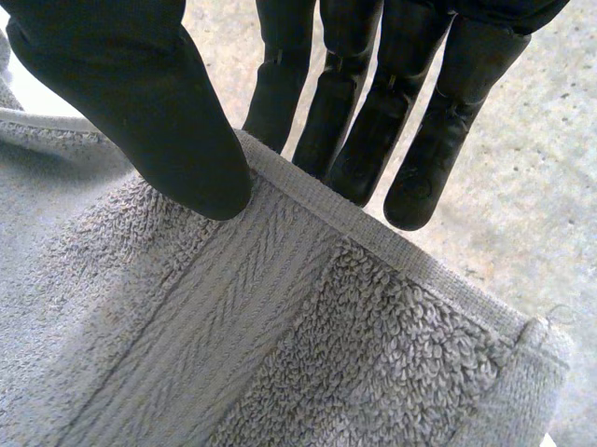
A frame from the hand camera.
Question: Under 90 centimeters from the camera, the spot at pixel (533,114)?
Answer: Yes

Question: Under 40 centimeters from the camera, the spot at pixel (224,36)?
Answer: No

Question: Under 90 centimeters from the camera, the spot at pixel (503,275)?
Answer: Yes

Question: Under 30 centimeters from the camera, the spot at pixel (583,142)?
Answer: No

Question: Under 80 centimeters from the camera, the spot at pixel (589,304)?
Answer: Yes

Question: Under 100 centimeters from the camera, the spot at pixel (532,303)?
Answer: Yes

